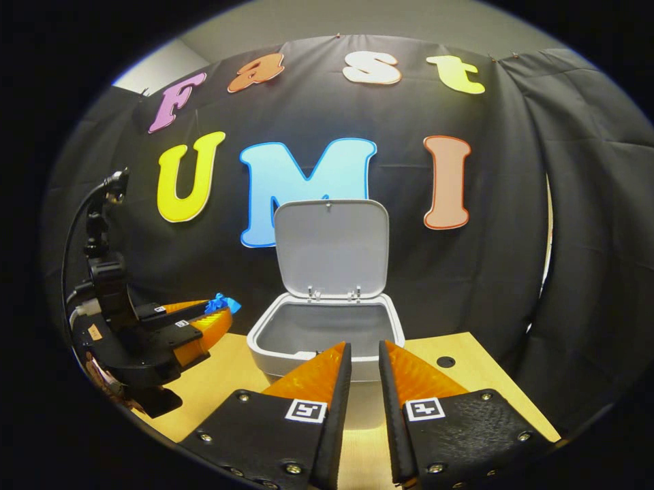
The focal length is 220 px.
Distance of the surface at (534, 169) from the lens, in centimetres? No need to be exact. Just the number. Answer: 41
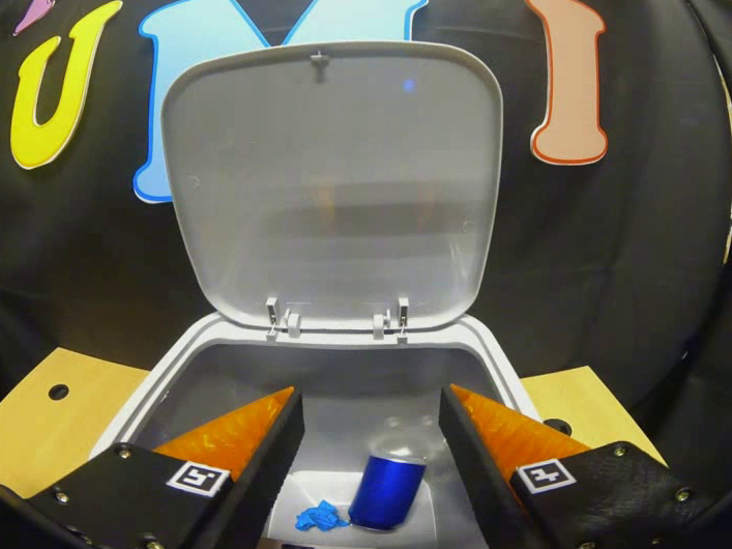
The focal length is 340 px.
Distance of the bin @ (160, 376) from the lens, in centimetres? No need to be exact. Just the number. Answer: 16
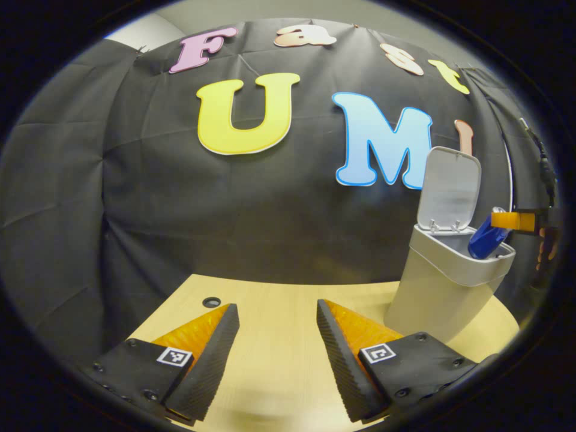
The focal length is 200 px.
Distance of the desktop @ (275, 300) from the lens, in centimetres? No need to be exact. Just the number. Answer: 53
